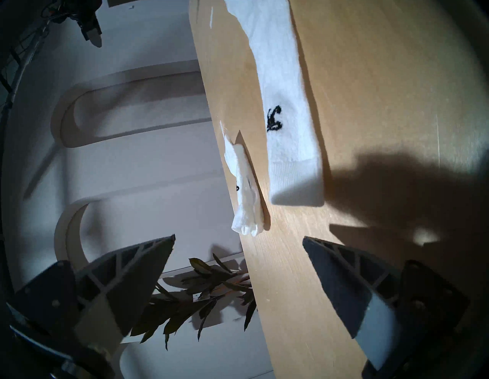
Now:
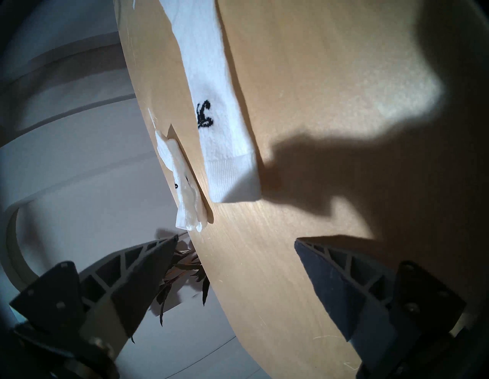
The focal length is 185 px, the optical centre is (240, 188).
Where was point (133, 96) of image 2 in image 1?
[208, 117]
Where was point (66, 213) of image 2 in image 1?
[134, 215]
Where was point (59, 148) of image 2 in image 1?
[137, 158]
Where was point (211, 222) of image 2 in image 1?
[267, 228]
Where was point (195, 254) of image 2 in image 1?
[246, 275]
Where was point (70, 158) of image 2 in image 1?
[146, 168]
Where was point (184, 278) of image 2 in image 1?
[229, 298]
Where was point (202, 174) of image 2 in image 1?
[264, 178]
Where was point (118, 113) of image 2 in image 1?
[193, 134]
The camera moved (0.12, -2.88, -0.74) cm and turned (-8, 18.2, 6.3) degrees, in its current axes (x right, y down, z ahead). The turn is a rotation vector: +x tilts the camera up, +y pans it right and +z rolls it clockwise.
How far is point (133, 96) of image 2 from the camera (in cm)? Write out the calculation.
Same point in image 1: (208, 117)
Lens distortion: too large to triangulate
Depth ≈ 162.6 cm
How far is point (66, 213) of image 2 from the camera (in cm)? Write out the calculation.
Same point in image 1: (134, 215)
Lens distortion: too large to triangulate
Depth ≈ 130.6 cm
